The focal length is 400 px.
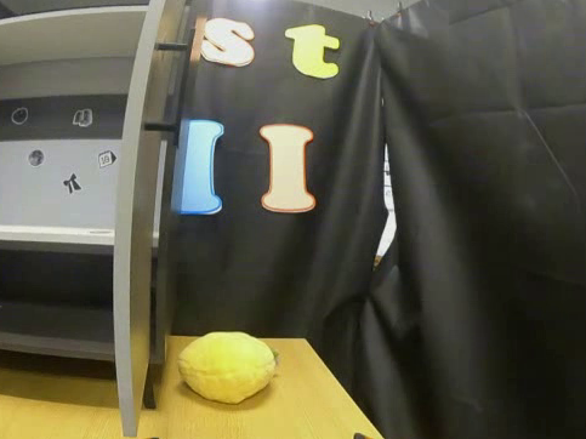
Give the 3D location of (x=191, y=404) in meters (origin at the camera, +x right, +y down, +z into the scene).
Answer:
(-0.188, 0.388, 0.628)

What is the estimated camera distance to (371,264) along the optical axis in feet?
3.77

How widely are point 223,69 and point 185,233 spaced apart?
55.0 cm

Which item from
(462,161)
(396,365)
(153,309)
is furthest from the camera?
(396,365)

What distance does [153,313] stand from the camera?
0.55 metres

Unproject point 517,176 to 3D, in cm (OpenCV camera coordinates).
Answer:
(46.8, -12.1, 71.0)

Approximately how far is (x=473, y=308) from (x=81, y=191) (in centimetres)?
89.9

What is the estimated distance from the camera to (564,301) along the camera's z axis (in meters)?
0.58

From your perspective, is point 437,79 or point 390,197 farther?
point 390,197

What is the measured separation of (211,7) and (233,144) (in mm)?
572

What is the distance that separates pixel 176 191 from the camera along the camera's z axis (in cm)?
62.5

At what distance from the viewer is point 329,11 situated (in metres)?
1.23

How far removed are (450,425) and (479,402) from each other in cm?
10.9

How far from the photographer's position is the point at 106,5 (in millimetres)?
517

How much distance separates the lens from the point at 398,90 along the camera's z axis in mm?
1109

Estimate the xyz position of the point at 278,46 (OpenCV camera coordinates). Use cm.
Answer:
(-3.2, -63.8, 113.5)

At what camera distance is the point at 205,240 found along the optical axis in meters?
1.00

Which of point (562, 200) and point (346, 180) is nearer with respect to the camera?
point (562, 200)

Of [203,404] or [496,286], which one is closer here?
[203,404]

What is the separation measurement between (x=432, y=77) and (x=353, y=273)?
0.69 meters

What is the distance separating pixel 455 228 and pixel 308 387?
0.54 meters

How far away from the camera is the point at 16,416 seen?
445 millimetres

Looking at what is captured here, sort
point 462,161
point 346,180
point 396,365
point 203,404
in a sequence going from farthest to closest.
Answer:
point 346,180
point 396,365
point 462,161
point 203,404
